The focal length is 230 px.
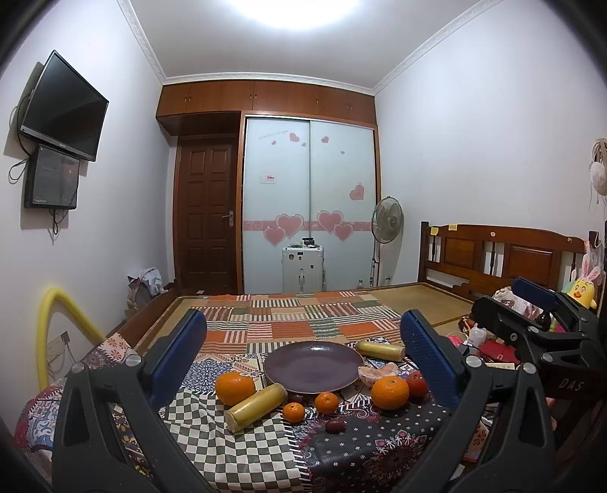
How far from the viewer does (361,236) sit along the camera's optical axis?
2536 millimetres

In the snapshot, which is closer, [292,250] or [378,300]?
[378,300]

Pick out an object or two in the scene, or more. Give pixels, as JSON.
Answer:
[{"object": "patterned cloth", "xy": [235, 455]}]

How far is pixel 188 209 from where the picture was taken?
8.889 feet

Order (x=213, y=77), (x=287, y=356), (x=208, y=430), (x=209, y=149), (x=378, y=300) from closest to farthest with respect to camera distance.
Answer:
1. (x=208, y=430)
2. (x=287, y=356)
3. (x=378, y=300)
4. (x=213, y=77)
5. (x=209, y=149)

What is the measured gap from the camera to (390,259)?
7.666 feet

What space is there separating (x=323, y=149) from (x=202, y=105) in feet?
4.731

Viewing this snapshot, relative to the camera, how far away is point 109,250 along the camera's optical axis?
52.15 inches

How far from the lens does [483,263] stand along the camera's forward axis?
1.196 metres

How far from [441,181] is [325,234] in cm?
130.3

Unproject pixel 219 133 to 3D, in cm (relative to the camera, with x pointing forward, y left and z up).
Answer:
(268.4, 111.8, 145.9)

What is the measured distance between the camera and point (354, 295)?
154.2cm

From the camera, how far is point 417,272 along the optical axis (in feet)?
6.301

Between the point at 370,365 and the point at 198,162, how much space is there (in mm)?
3014

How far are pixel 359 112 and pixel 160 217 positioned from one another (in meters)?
2.734

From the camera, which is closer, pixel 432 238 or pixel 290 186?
pixel 432 238

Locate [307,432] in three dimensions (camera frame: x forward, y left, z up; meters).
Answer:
(0.252, -0.006, -0.269)

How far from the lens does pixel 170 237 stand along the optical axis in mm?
2684
